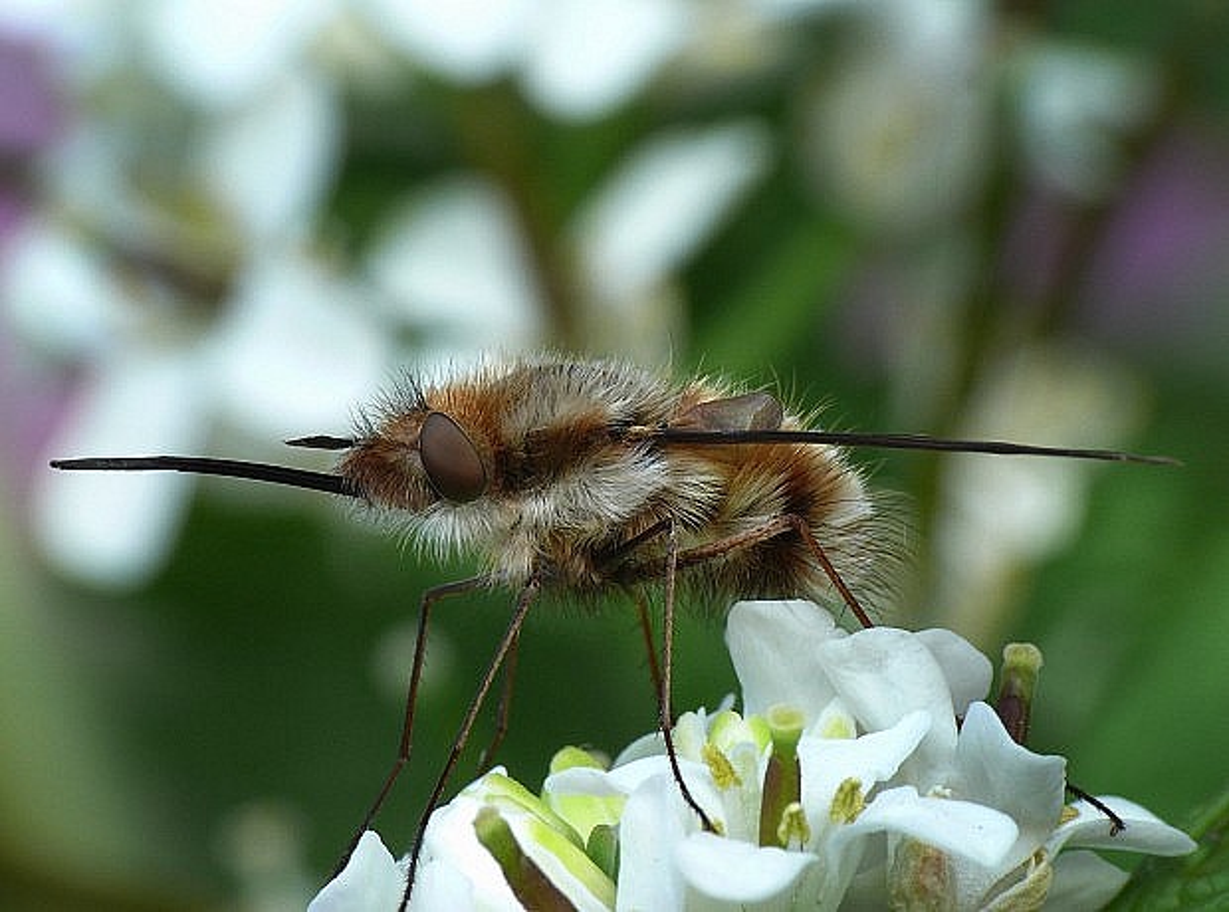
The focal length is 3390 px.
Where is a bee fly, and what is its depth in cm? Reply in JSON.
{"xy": [607, 498], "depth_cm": 6.7}
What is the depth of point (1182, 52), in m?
0.10
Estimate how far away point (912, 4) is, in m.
0.10
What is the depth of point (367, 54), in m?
0.10
